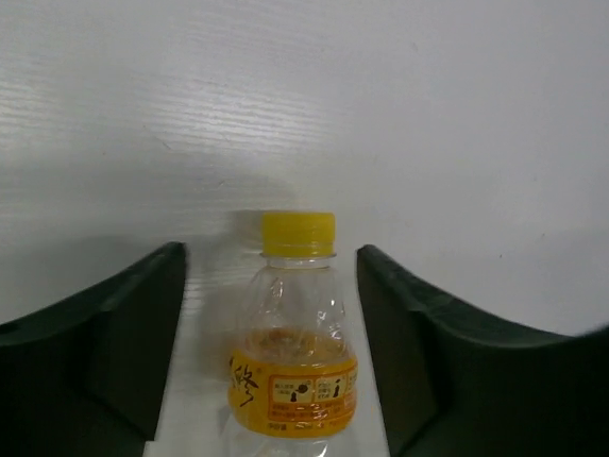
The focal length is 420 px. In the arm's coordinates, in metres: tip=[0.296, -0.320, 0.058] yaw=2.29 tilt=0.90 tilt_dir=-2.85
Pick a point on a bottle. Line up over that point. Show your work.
Bottle: at (291, 395)
Going straight down, the gripper lands at: (228, 234)
Gap right in the image ≈ 0.005 m
Gap up in the image ≈ -0.054 m
Image right, in the arm's axes = (cos(yaw), sin(yaw)) = (cos(2.29), sin(2.29)) = (-0.659, 0.752)
Image up, in the arm's axes = (-sin(yaw), cos(yaw)) = (-0.752, -0.659)
Move = gap right × image right + gap up × image up = 0.005 × (-0.659, 0.752) + (-0.054) × (-0.752, -0.659) = (0.037, 0.039) m
Target = tip + move = (0.296, -0.320) + (0.037, 0.039) = (0.333, -0.281) m
Distance to move = √(0.037² + 0.039²) = 0.054 m
Already lined up (within 0.02 m)? 0.054 ≥ 0.02, so no
